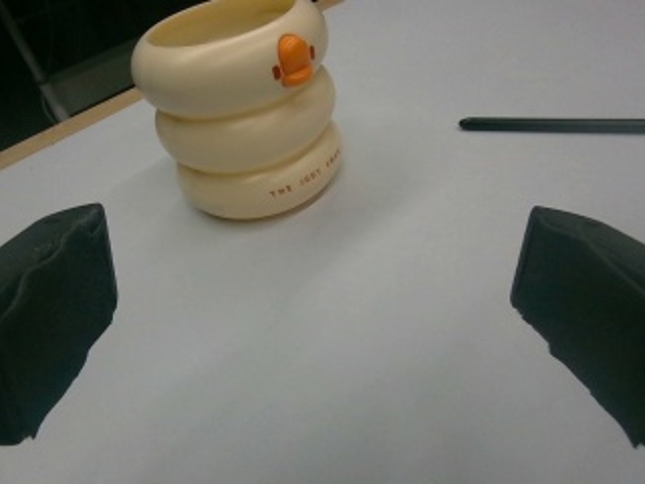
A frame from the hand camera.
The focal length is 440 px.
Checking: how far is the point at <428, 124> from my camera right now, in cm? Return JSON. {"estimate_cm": 30.2}
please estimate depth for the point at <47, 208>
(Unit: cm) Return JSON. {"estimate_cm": 29.5}
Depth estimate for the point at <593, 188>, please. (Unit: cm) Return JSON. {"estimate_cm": 23.2}
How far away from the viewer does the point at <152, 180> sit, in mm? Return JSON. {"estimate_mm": 302}
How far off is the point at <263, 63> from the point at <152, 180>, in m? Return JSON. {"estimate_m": 0.151}
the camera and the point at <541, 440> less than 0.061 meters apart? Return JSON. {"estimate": false}
